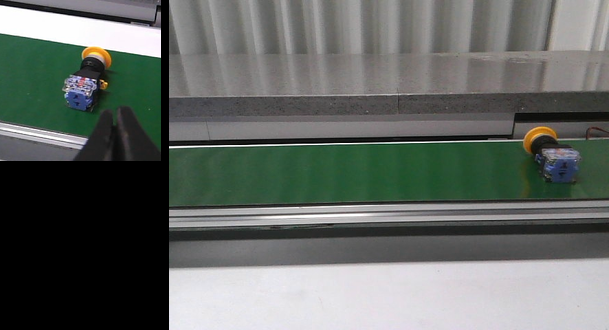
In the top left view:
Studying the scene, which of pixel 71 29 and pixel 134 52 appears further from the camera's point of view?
pixel 71 29

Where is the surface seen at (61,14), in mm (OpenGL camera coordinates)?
(-39, 135, -622)

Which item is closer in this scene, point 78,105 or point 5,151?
point 78,105

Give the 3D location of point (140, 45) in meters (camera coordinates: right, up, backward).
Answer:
(0.111, 0.063, -0.546)

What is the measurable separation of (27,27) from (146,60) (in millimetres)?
277

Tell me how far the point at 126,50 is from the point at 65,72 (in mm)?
180

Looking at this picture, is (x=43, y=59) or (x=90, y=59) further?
(x=43, y=59)

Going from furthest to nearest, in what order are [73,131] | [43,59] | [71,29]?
[71,29], [43,59], [73,131]

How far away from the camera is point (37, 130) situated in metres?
0.332

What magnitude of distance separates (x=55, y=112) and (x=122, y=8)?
324 mm

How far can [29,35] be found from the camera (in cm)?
57.3

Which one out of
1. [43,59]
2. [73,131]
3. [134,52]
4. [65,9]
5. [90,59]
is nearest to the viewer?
[73,131]

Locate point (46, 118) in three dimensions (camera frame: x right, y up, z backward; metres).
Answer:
(-0.036, -0.040, -0.341)

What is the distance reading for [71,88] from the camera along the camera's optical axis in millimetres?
330

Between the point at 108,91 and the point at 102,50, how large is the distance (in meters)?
0.052

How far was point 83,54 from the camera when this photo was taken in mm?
381

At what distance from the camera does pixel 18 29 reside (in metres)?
0.586

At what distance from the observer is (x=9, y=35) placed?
0.454 meters

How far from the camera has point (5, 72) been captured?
39.7cm

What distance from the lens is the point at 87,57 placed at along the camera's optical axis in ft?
1.219

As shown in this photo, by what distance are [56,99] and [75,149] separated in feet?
0.206

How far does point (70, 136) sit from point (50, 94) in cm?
6.4

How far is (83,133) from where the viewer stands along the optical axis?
1.069 feet
